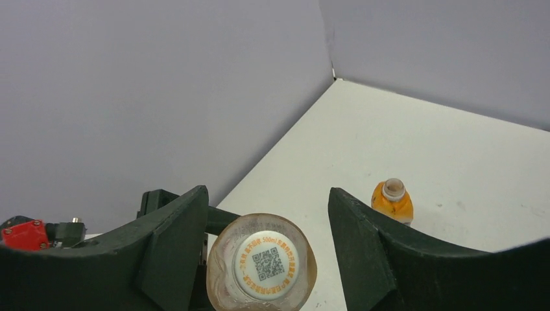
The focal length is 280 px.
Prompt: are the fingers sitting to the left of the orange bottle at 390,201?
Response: Yes.

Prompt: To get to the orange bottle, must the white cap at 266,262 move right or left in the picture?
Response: Right.

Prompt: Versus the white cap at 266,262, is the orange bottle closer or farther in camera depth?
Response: Farther.

